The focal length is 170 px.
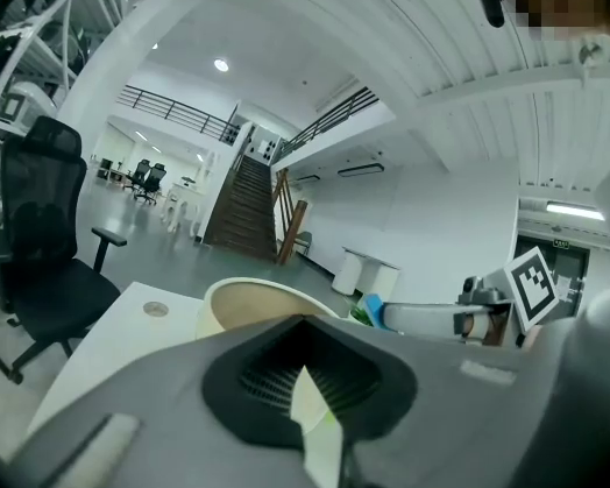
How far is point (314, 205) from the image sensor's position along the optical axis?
4644mm

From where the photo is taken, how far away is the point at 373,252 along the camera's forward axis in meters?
2.89

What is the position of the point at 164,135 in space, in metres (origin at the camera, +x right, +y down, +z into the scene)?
(-3.926, -2.957, 3.552)

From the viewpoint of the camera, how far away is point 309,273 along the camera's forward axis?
3.35 meters

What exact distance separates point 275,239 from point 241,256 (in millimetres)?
914

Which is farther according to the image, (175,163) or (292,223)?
(175,163)

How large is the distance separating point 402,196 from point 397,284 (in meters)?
1.43

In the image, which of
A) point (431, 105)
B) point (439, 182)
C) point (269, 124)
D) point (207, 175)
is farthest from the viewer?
point (269, 124)

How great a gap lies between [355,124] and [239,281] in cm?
279.4

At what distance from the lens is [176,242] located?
6.816 feet

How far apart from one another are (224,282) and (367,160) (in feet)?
11.60

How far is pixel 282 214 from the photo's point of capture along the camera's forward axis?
12.172ft

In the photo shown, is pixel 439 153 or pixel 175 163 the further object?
pixel 175 163

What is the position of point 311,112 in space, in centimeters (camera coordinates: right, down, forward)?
(23.0, -427.2, 482.1)

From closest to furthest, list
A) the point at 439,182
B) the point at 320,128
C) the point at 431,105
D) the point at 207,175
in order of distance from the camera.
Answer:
the point at 431,105 < the point at 439,182 < the point at 207,175 < the point at 320,128

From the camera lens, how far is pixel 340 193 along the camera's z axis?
12.887 ft

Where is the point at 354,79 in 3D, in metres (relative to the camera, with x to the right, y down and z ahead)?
(1.198, -3.822, 3.052)

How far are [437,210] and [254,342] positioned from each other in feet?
9.29

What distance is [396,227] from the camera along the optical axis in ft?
8.62

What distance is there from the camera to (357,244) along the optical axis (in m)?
3.21

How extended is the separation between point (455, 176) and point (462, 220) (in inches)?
26.73

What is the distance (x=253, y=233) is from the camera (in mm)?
3281

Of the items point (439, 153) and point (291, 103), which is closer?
point (439, 153)
